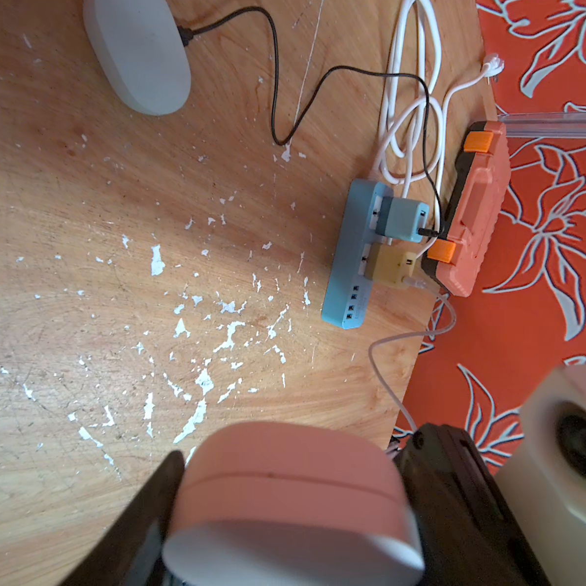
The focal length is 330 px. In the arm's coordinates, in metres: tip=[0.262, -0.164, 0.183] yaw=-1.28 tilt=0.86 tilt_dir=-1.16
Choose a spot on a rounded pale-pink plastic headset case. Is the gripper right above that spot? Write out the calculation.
Rounded pale-pink plastic headset case: at (289, 501)
Where the gripper would land: (81, 299)
Error right in the image ≈ -0.018 m (measured in the arm's xy plane; from this camera angle, the point appears right of the landing spot)
Error up in the image ≈ 0.020 m (measured in the arm's xy plane; from this camera angle, the point appears below the landing spot)
Image right, in the arm's axes = (cos(yaw), sin(yaw)) = (cos(-1.28), sin(-1.28)) = (0.287, -0.958)
Image up, in the arm's axes = (-sin(yaw), cos(yaw)) = (0.958, 0.287)
Move = error right × image right + error up × image up = -0.018 × (0.287, -0.958) + 0.020 × (0.958, 0.287) = (0.014, 0.023) m
Goal = tip + move = (0.262, -0.164) + (0.014, 0.023) = (0.276, -0.141) m
Distance to move = √(0.014² + 0.023²) = 0.027 m
Lined up (within 0.02 m)? 0.027 ≥ 0.02, so no
